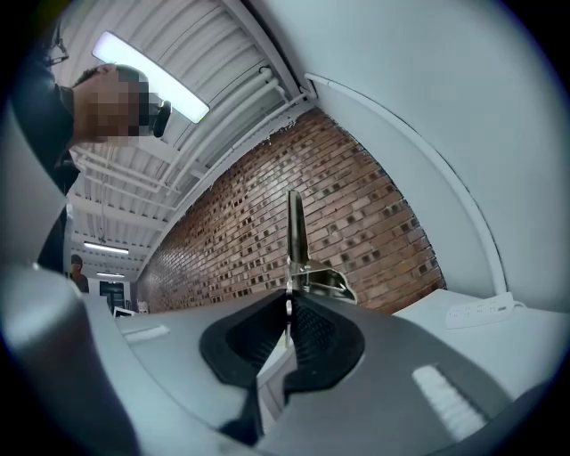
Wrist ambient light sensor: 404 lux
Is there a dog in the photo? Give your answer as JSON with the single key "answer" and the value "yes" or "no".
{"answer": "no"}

Is the separation between the point at 386,144 and the camera under 100 centimetres? Return a boolean.
true

What's the z-distance of the point at 181,120 from the camera?
107.4 centimetres from the camera.

Could you estimate how far the spot at 296,233 is from the camera?
The spot at 296,233 sits about 12.6 centimetres away.

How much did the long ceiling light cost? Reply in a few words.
Can't tell from the photo.

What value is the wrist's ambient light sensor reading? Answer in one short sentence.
The wrist's ambient light sensor reads 404 lux.

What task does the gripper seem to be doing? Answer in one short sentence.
The gripper seems to be holding or picking up a shiny metal object.

